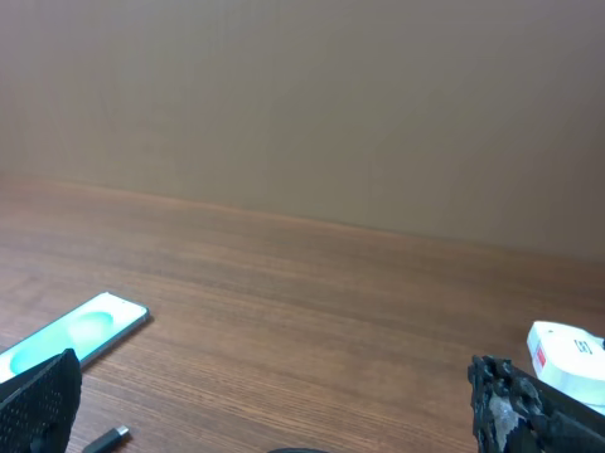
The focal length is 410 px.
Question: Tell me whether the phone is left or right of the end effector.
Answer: Left

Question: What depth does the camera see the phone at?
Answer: 38.0 cm

